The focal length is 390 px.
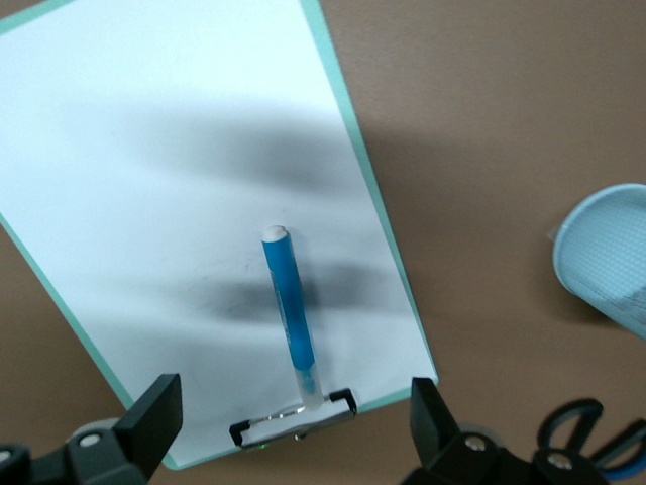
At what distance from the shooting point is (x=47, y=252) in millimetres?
243

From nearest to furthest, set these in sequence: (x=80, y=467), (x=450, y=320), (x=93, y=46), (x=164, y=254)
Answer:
1. (x=80, y=467)
2. (x=93, y=46)
3. (x=164, y=254)
4. (x=450, y=320)

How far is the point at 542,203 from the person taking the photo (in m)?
0.248

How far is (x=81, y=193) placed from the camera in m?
0.232

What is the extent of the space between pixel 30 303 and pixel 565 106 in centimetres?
35.9

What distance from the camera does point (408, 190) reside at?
0.242 meters

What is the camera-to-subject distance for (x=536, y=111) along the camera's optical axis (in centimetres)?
23.0

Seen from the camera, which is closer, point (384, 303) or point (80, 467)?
point (80, 467)

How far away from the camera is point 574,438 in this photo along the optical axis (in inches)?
12.20

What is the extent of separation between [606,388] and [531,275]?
0.123m

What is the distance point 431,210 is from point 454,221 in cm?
1.7

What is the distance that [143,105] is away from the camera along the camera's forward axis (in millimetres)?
217

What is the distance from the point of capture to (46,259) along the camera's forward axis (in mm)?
244

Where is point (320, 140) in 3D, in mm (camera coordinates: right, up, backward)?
(-3, 60, -228)

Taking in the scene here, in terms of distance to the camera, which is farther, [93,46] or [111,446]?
[93,46]

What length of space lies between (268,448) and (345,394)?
0.080 m

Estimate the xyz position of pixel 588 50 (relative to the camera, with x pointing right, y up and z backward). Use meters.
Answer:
(0.150, 0.110, -0.220)
